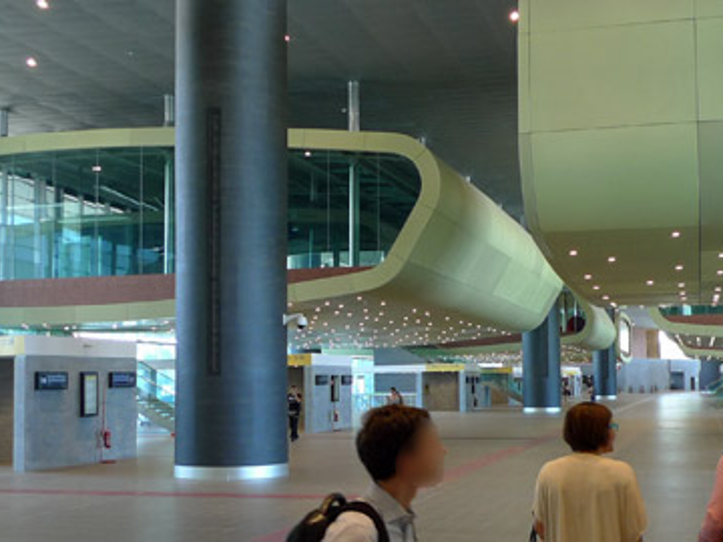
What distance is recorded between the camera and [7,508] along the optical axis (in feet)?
51.9

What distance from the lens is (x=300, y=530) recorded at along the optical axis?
2767 millimetres

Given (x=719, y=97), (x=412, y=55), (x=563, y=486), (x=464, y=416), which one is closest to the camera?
(x=563, y=486)

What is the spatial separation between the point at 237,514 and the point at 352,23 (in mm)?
17912

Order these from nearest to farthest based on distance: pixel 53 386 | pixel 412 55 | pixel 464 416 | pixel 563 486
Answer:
1. pixel 563 486
2. pixel 53 386
3. pixel 412 55
4. pixel 464 416

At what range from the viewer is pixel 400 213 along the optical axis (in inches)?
1331

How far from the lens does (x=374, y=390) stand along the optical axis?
7106 centimetres

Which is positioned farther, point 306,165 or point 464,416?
point 464,416

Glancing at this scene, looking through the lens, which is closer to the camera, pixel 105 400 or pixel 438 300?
pixel 105 400

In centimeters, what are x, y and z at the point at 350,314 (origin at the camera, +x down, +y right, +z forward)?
(146, -37, 4133)

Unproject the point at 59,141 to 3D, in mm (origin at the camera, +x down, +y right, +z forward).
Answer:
(-3712, -8658, 35178)

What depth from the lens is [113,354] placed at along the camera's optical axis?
25.6 metres

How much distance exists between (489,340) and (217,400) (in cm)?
6003

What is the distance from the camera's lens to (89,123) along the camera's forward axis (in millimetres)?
41189

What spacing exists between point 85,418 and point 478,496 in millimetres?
10320

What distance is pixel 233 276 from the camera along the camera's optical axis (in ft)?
67.3

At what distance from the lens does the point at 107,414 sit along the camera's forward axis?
997 inches

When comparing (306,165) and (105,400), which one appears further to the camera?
(306,165)

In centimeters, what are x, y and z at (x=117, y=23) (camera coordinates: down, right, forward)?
(-606, -596, 2997)

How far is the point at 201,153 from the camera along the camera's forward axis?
68.1 feet

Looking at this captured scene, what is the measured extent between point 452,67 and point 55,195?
12.4 metres

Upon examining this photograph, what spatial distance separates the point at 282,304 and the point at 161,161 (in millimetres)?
15343

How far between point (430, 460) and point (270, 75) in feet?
61.2
